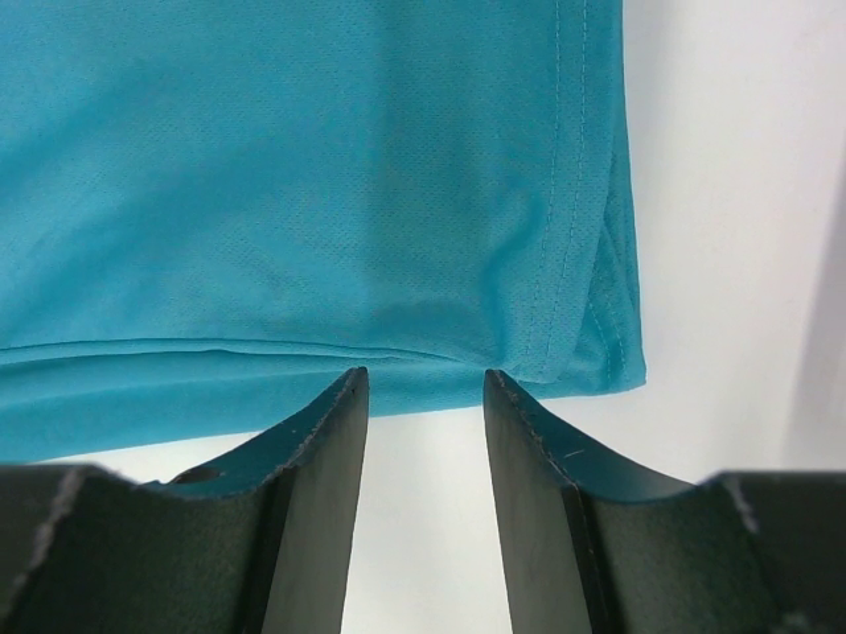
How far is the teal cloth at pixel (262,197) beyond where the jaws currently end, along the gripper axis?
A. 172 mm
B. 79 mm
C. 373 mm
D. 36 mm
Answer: B.
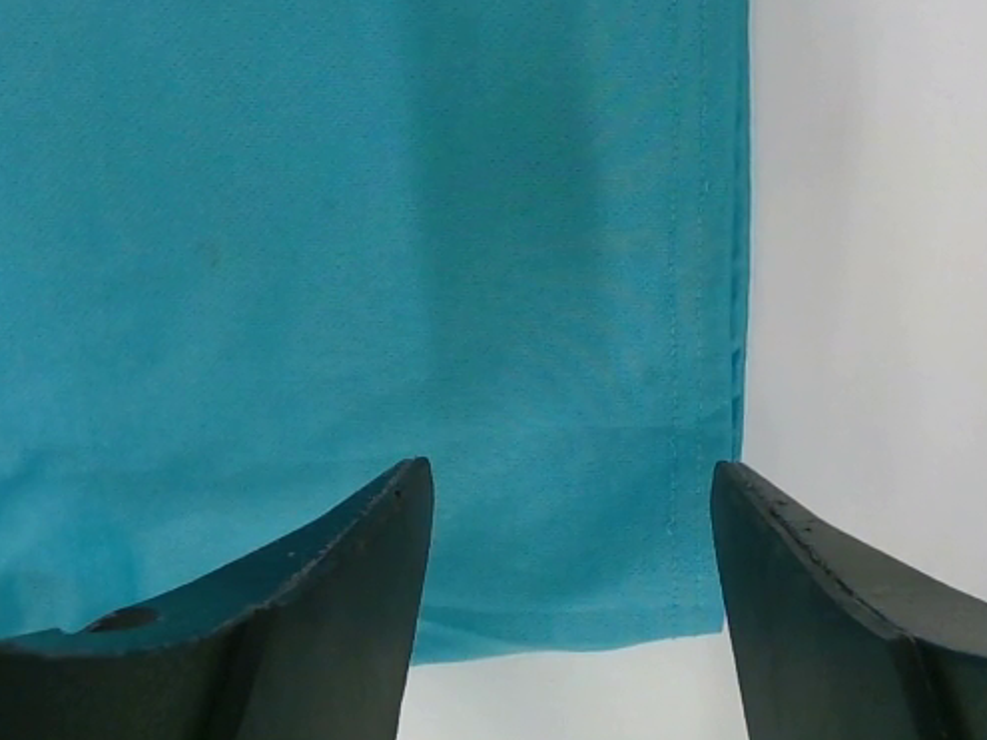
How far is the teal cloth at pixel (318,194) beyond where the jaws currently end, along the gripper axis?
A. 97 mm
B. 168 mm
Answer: A.
